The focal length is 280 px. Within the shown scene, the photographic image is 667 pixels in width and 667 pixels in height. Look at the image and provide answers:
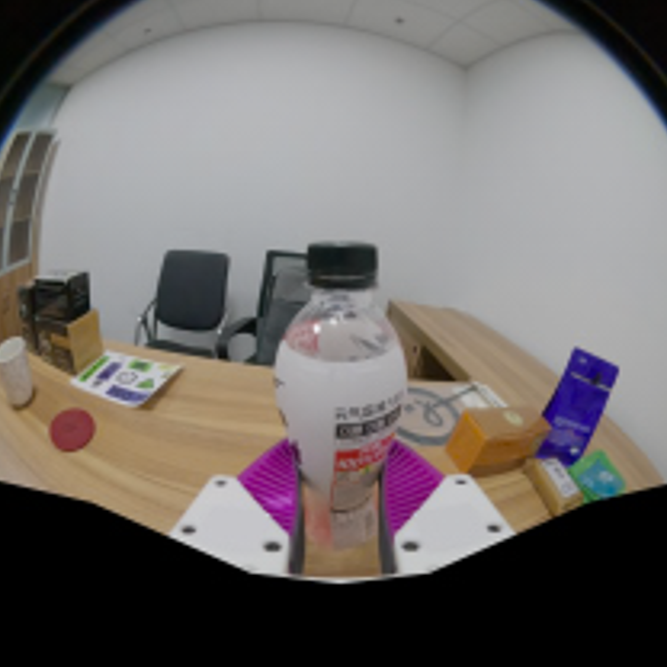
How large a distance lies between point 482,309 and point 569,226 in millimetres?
645

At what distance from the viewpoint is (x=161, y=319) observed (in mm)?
1211

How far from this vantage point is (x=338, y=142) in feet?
4.284

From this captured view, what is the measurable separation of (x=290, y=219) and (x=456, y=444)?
1409 mm

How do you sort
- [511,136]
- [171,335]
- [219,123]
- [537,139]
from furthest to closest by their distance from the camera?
[171,335] → [219,123] → [511,136] → [537,139]

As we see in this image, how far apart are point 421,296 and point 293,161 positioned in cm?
111.3

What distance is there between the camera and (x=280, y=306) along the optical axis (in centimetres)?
105.3

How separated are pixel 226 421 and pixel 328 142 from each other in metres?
1.520

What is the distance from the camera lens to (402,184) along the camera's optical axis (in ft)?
4.697

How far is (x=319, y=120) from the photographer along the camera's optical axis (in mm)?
1240

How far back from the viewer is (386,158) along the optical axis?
1.366m

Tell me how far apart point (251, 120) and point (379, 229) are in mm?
1010

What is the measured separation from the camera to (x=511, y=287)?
1066mm

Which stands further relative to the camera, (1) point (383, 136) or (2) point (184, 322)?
(1) point (383, 136)

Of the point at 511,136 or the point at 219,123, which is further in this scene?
the point at 219,123

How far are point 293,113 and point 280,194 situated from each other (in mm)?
511

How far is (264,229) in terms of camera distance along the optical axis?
56.86 inches

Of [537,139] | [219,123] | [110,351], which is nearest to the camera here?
[110,351]

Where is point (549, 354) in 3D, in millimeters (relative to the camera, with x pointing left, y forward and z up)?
(-820, 826, -83)

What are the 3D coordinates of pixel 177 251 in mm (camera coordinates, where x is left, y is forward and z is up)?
(777, 1200, 403)

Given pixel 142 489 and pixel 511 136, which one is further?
pixel 511 136

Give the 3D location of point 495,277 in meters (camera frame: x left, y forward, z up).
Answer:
(-0.779, 1.173, 0.269)

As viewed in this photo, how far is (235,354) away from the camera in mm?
1655
